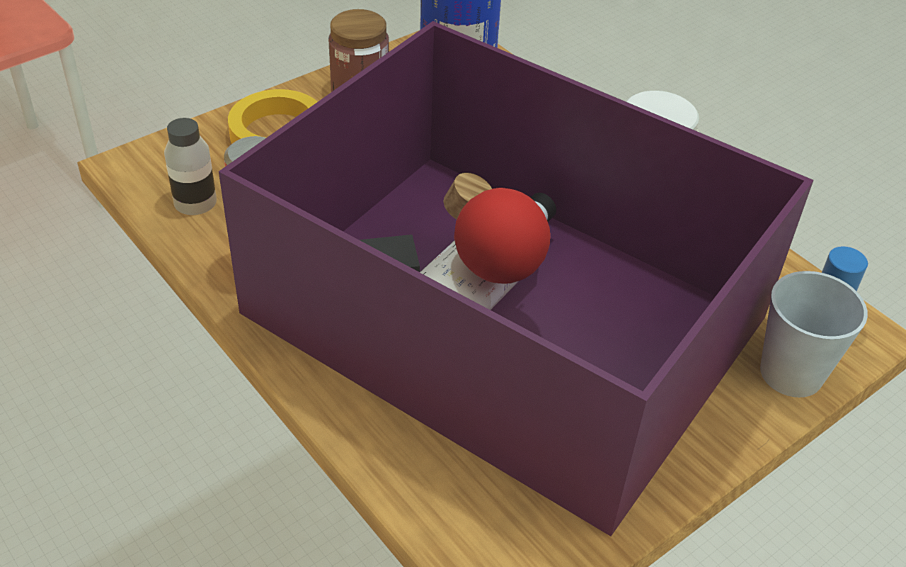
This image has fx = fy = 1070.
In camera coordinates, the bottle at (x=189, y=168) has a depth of forty-two inches.
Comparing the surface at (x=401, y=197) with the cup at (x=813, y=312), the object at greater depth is the surface at (x=401, y=197).
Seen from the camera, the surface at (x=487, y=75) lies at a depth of forty-two inches.
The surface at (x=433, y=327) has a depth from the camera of thirty-three inches.
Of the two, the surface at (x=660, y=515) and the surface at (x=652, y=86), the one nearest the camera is the surface at (x=660, y=515).
